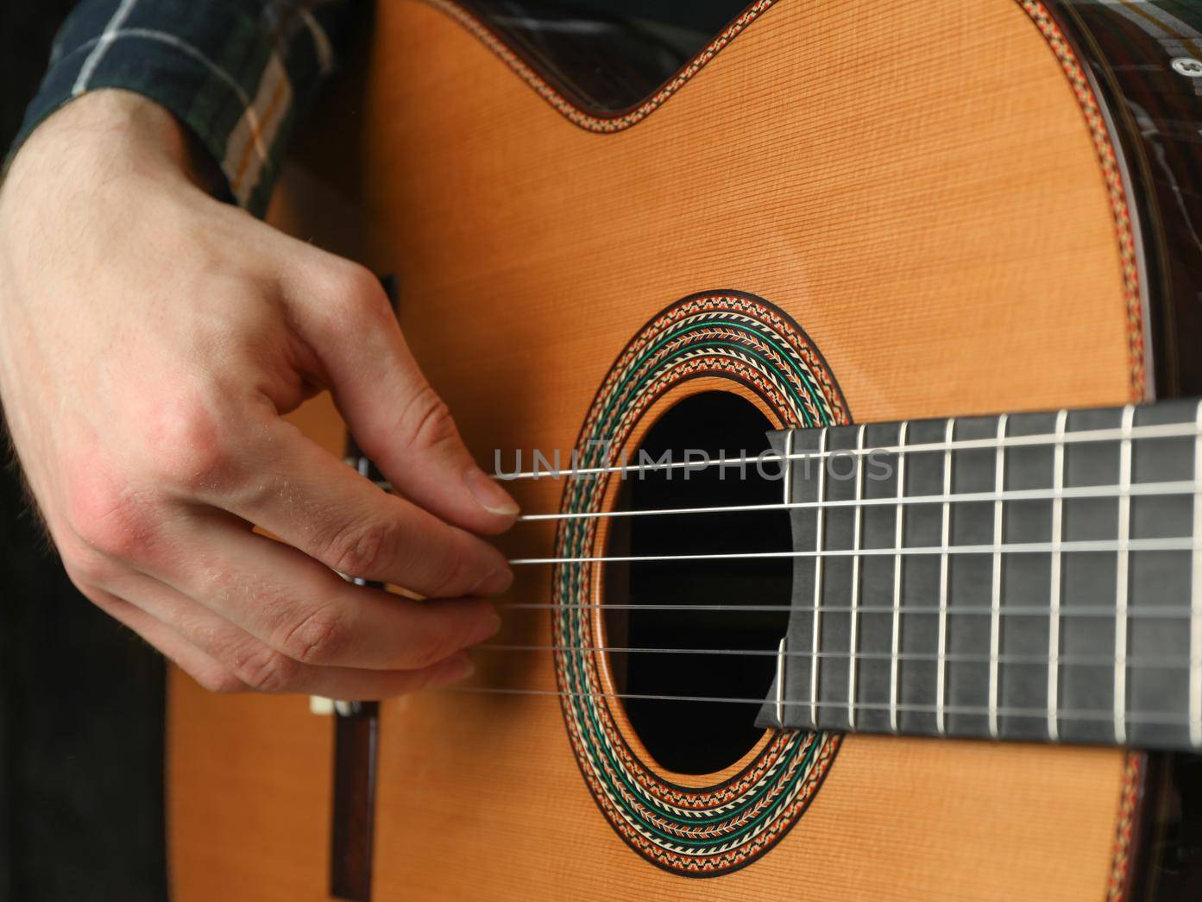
Q: Actual length of the black soundhole opening at 697,589, please.
A: 4 inches.
Q: Along the viewing direction, how far away is the black soundhole opening at 697,589?
A: 15 inches.
Q: How long does the wooden soundhole at 652,607 measure from end to end?
A: 5 inches.
